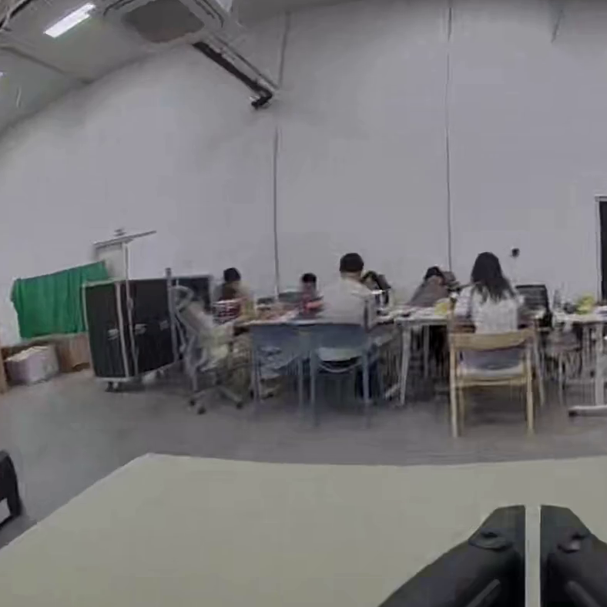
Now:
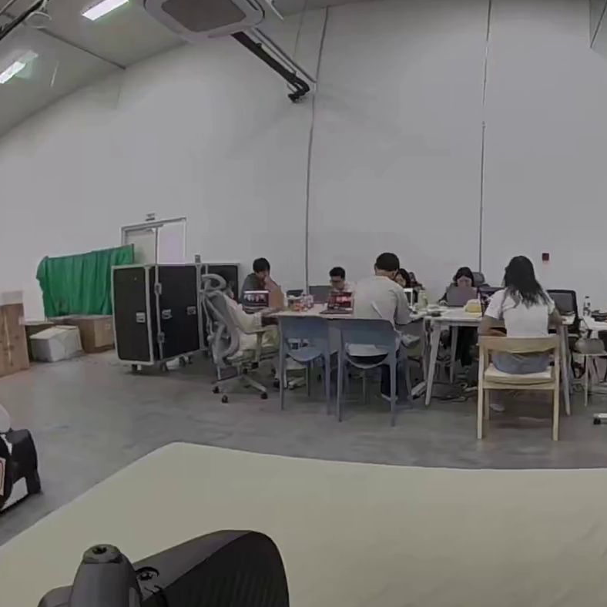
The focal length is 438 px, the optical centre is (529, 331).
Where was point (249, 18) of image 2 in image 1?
[208, 27]
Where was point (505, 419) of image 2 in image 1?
[480, 416]
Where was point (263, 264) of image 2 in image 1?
[233, 274]
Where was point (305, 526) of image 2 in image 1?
[280, 528]
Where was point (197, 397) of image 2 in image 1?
[174, 411]
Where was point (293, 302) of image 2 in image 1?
[263, 310]
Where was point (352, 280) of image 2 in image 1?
[322, 285]
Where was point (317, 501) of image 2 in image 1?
[288, 505]
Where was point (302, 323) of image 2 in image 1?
[273, 331]
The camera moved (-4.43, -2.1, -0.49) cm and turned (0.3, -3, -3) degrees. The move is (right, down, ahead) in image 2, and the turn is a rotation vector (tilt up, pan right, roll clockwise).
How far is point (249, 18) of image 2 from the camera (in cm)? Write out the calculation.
Same point in image 1: (208, 27)
Lens distortion: too large to triangulate
Depth by eye ≈ 253.9 cm
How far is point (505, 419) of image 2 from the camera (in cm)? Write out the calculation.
Same point in image 1: (480, 416)
Lens distortion: small
Corrected for the turn = (480, 416) rotated by (-0.3, 3, 3) degrees = (499, 416)
Shift in x = 499 − 505 = -6 px, too small to triangulate
Depth by eye ≈ 335.7 cm
